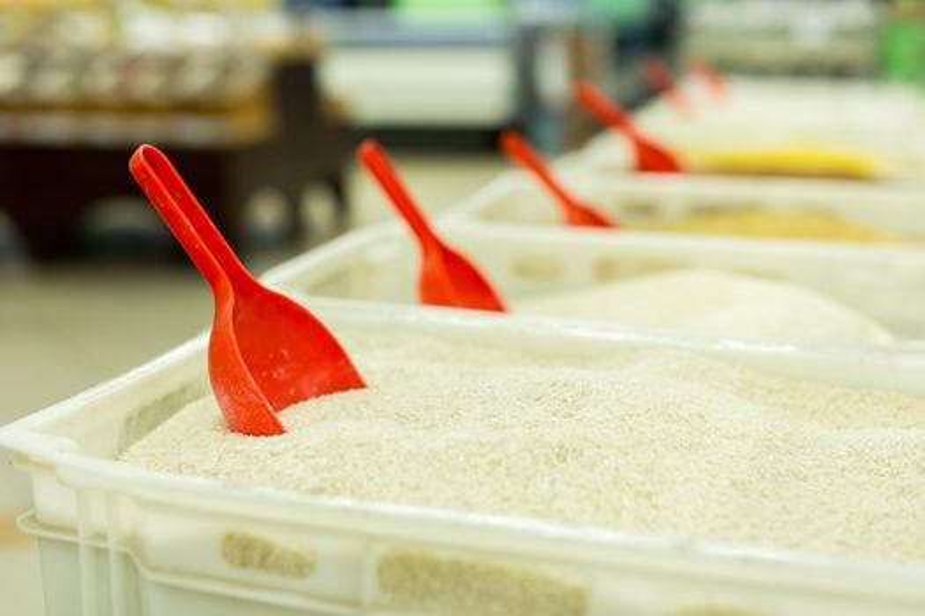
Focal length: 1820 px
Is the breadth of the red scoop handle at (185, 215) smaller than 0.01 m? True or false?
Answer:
false
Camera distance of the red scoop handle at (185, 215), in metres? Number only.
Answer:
1.126
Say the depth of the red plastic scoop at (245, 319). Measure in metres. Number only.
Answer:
1.190
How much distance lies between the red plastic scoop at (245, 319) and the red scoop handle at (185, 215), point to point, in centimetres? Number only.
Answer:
9.6
